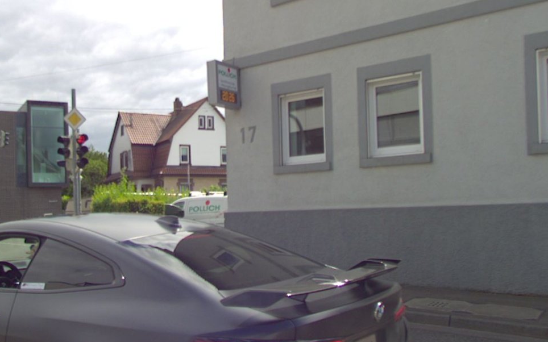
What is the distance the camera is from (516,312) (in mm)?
7796

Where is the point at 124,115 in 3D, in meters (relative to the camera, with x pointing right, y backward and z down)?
(-13.16, -48.73, -4.85)

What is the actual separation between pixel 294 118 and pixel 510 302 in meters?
4.77

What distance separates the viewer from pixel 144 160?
46.3 m

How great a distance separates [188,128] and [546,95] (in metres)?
38.8

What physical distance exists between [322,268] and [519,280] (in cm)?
623

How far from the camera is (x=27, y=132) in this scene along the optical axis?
38.9 meters

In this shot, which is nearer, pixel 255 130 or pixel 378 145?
pixel 378 145

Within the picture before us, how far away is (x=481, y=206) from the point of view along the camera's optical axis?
9160mm

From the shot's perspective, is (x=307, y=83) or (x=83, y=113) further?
(x=83, y=113)

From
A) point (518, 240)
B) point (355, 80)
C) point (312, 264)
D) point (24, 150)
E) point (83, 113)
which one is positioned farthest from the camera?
point (24, 150)

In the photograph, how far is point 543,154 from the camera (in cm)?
872

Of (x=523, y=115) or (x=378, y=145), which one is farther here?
(x=378, y=145)

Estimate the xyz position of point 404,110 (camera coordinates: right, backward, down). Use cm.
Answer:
(291, -1413, -135)

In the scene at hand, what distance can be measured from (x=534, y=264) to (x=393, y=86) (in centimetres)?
336

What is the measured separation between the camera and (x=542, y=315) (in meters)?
7.72

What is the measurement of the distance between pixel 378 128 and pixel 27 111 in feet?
115

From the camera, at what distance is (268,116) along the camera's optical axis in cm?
1096

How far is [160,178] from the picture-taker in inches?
1732

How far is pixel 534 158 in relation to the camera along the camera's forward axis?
348 inches

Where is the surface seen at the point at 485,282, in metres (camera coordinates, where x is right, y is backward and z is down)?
(2.99, -8.96, 1.59)

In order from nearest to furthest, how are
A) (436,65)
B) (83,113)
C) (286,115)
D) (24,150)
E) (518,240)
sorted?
(518,240) < (436,65) < (286,115) < (83,113) < (24,150)

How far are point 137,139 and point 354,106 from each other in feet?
128
